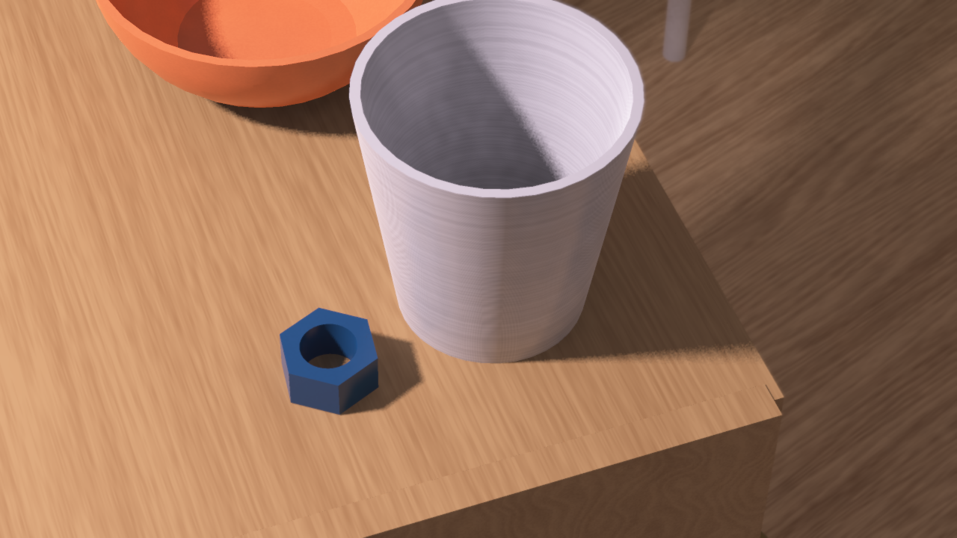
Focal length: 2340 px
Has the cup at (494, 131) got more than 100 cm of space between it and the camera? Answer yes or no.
No
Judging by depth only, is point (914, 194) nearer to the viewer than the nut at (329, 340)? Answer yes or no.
No
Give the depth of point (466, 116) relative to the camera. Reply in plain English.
Roughly 68.6 cm from the viewpoint.
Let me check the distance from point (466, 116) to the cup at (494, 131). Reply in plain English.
Around 1.1 cm, point to point.
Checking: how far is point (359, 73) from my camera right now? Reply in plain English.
I'd estimate 64.0 cm.
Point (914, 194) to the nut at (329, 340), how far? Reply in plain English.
I'd say 214.9 cm.
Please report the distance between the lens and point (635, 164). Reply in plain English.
Around 73.5 cm.
